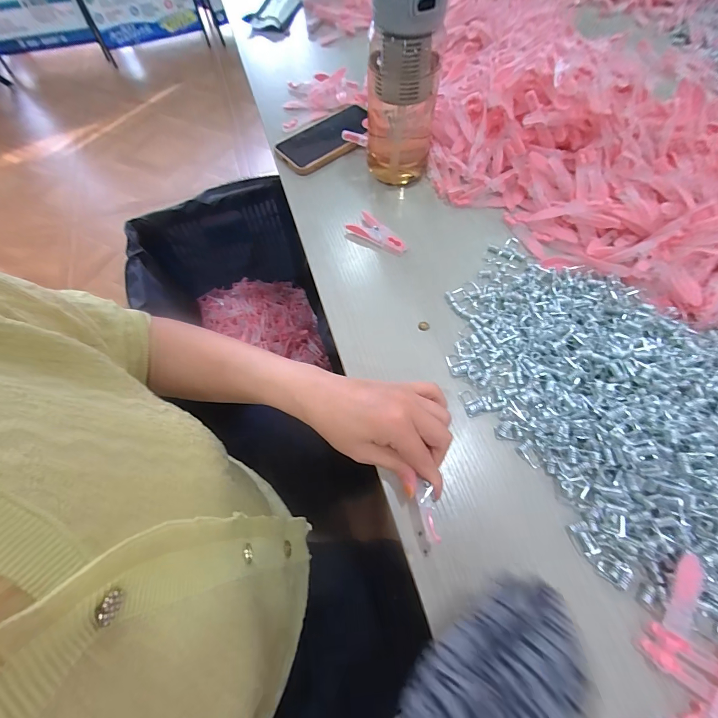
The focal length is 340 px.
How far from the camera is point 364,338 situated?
14.60 inches

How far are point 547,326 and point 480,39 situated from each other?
0.546 metres

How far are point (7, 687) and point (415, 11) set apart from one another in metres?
0.489

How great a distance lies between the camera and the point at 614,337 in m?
0.329

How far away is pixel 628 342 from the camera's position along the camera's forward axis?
0.323 metres

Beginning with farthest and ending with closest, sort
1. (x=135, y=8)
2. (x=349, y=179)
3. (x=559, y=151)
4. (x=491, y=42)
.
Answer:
(x=135, y=8) → (x=491, y=42) → (x=349, y=179) → (x=559, y=151)

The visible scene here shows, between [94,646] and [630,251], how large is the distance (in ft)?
1.692

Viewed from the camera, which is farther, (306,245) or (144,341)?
(306,245)

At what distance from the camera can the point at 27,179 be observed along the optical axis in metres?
1.638

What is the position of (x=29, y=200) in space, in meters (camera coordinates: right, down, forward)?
(-1.468, -0.705, 1.528)

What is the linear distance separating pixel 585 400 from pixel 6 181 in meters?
2.473

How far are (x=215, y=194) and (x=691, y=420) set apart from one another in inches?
43.46

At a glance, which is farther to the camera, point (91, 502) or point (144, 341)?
point (144, 341)

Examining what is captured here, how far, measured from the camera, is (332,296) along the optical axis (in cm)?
39.6

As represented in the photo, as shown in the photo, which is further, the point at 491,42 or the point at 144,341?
the point at 491,42

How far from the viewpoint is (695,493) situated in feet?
0.844

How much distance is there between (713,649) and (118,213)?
76.33 inches

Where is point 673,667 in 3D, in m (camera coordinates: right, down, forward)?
(0.211, 0.208, 0.231)

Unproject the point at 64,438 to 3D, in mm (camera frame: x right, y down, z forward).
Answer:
(-149, 40, 174)

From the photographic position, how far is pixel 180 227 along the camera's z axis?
1.024m

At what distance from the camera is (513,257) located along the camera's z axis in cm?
40.0

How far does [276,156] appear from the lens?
50.2 centimetres

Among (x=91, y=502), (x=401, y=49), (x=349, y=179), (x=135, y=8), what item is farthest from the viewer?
(x=135, y=8)
